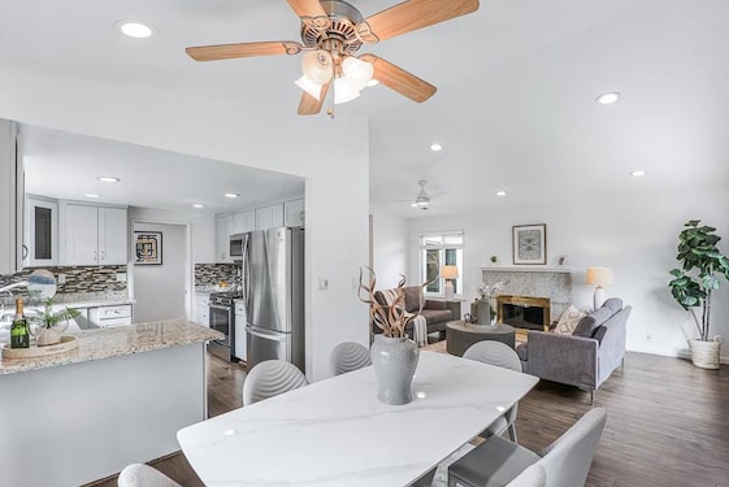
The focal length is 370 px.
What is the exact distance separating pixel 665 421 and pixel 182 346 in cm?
394

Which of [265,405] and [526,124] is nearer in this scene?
[265,405]

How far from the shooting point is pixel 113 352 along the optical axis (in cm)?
214

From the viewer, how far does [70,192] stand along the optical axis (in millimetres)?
4125

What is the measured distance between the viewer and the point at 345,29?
4.99 feet

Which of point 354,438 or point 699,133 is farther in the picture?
point 699,133

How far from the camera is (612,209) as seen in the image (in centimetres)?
564

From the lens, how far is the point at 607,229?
5679mm

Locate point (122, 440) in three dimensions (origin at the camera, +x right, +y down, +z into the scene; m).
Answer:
(-1.57, 1.28, 2.34)

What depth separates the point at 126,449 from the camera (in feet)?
7.71

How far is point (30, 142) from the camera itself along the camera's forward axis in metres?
2.31

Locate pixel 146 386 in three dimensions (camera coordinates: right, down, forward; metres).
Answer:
(-1.47, 0.97, 2.45)

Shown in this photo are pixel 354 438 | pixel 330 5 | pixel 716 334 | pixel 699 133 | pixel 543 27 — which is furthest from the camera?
pixel 716 334

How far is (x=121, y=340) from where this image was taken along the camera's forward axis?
7.90ft

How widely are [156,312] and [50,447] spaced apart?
13.1 ft

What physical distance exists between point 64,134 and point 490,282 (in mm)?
6356

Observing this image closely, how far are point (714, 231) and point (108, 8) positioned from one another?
6.49 meters

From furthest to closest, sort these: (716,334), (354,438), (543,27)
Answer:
(716,334), (543,27), (354,438)

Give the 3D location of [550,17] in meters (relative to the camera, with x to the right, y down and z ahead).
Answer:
(1.04, -1.26, 2.10)

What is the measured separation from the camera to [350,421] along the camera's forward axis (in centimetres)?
144

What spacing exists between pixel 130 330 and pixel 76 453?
837 mm

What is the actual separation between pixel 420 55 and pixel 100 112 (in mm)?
1957

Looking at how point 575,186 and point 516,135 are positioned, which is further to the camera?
point 575,186
